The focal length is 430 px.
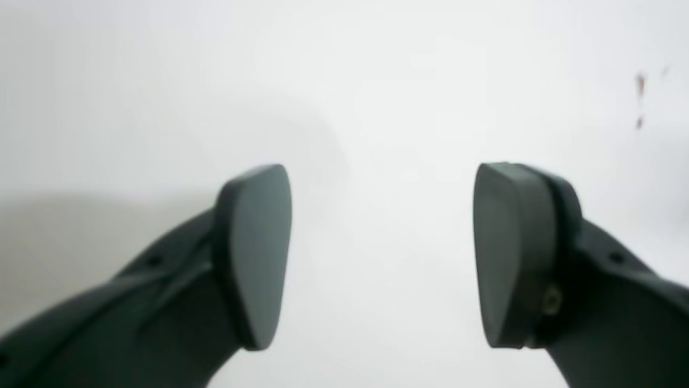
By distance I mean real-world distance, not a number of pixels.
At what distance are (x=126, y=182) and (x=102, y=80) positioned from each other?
0.05m

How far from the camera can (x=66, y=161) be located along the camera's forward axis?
0.23 meters

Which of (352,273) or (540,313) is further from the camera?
(352,273)

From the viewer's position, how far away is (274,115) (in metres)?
0.20

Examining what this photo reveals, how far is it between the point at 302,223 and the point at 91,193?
10.6cm

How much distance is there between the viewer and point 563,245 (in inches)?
2.96

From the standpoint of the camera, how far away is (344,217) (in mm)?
195

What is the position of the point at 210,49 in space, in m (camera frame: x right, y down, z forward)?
(-0.061, -0.066, 0.212)

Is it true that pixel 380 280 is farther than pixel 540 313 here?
Yes

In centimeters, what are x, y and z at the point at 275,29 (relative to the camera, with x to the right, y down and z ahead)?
(-3.0, -7.4, 20.5)

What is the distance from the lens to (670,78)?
0.17m

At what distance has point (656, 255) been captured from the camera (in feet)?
0.55

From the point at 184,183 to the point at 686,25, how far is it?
0.752ft

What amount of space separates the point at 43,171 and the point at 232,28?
0.385 feet

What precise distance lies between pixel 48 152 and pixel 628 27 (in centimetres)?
27.3

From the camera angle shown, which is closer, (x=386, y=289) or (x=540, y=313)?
(x=540, y=313)

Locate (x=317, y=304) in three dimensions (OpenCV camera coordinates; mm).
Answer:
(-12, 50, 196)

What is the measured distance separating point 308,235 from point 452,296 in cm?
7.0

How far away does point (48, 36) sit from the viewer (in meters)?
0.23

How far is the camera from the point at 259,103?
20.5cm

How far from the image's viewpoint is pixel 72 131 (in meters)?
0.23
